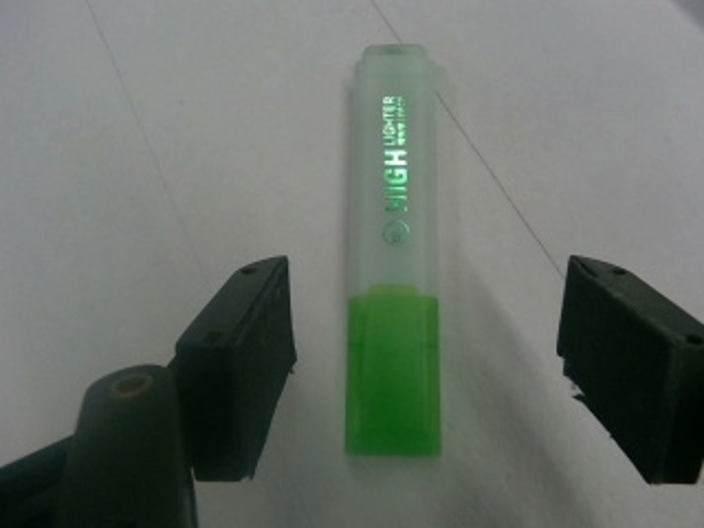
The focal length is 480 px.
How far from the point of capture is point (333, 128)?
15.7 centimetres

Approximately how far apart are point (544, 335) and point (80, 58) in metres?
0.184

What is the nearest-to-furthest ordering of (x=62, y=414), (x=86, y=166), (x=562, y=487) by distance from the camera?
(x=562, y=487)
(x=62, y=414)
(x=86, y=166)

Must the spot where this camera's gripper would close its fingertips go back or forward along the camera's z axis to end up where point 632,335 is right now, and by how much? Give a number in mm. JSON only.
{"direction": "back", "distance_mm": 39}

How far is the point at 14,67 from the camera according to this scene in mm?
179

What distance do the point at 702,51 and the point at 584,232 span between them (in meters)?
0.078

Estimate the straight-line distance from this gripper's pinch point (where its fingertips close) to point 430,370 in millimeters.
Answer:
21

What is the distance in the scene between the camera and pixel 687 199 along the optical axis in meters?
0.135

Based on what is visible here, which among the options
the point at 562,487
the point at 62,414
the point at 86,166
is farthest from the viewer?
the point at 86,166

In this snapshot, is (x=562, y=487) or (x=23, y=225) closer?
(x=562, y=487)

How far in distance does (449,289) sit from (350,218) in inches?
1.45

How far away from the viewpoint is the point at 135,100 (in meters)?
0.169

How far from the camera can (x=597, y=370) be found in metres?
0.082

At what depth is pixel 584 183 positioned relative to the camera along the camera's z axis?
0.460ft

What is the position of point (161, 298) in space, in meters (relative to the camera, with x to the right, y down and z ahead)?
(-0.056, 0.010, 0.146)

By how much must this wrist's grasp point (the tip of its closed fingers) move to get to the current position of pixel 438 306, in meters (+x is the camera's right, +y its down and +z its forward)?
(0.008, 0.006, 0.023)

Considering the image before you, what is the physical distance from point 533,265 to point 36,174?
0.162 meters

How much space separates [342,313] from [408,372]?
3.0 cm

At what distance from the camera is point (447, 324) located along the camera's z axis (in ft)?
0.437

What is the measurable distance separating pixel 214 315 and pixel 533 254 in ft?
0.313

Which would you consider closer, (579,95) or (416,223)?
(416,223)

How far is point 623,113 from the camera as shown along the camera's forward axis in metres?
0.146

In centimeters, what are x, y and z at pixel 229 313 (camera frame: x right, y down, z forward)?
(-1.9, 0.8, 7.8)

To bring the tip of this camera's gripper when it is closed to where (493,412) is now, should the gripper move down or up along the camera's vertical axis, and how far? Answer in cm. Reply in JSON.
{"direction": "down", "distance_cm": 3.3}

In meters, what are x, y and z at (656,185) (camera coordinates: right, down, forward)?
(0.092, -0.024, 0.137)

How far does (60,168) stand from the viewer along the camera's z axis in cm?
16.4

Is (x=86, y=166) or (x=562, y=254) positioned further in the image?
(x=86, y=166)
